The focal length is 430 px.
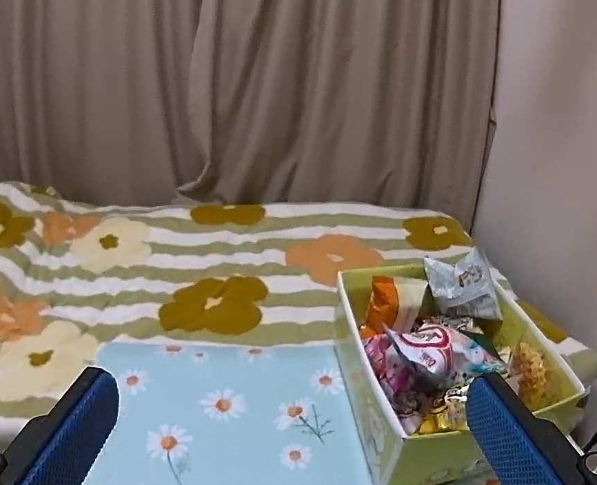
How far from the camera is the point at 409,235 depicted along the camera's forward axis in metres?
1.43

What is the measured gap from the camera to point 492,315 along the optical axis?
579 mm

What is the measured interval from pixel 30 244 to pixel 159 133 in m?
0.67

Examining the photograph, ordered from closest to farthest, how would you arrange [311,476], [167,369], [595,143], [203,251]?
[311,476] → [167,369] → [595,143] → [203,251]

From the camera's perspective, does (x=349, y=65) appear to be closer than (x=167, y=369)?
No

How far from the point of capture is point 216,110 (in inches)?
58.73

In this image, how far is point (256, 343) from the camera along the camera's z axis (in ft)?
3.08

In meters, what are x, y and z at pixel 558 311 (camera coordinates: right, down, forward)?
(0.792, 0.204, 1.110)

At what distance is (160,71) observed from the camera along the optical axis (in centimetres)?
146.7

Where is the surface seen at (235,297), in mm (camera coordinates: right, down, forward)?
(-163, 141, 1087)

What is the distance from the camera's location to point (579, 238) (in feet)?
3.37

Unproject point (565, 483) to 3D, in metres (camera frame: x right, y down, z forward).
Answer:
(0.054, 0.048, 0.063)

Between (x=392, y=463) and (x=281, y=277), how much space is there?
32.71 inches

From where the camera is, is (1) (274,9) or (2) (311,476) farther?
(1) (274,9)

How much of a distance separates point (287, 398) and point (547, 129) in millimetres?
1173

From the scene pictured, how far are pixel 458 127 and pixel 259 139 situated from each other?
0.80 m

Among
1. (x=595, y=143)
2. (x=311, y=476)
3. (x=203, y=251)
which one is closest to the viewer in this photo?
(x=311, y=476)

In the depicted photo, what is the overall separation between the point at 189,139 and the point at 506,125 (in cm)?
122.3

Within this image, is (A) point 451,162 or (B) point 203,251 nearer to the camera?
(B) point 203,251

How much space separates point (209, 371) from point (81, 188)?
4.687 ft

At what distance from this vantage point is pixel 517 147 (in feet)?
4.45

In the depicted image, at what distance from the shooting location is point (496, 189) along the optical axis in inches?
59.38

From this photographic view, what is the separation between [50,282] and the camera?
1.09 m
